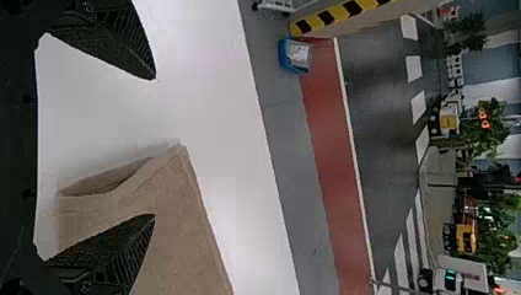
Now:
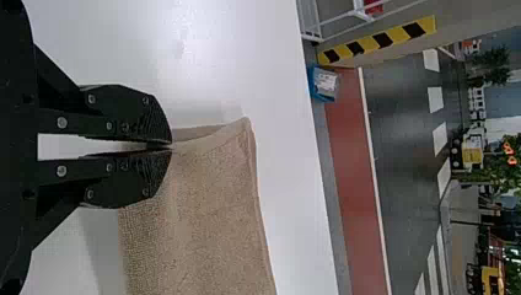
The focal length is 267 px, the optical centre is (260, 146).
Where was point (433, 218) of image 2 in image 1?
[411, 183]
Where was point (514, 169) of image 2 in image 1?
[487, 132]
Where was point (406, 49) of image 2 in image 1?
[375, 17]
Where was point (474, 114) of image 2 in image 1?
[452, 82]
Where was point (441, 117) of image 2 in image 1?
[420, 86]
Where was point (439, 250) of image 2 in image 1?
[417, 212]
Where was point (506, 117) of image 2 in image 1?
[482, 83]
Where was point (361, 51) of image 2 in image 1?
[332, 20]
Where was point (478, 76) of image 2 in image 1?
[456, 44]
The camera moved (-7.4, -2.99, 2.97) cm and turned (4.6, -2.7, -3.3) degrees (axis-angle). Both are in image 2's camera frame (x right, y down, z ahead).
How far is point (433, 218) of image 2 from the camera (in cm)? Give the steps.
Match in image 1: (411, 183)
Lens distortion: small
Corrected for the turn = (411, 183) rotated by (-4.6, 2.7, 3.3) degrees = (428, 216)
Shift in x = 428 − 433 = -5 px, too small to triangulate
Estimated depth ≈ 512.1 cm
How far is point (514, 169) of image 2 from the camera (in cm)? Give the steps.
Match in image 1: (487, 132)
Lens distortion: small
Corrected for the turn = (487, 132) rotated by (-4.6, 2.7, 3.3) degrees = (510, 167)
Shift in x = 510 − 514 = -4 px, too small to triangulate
Estimated depth ≈ 683.8 cm
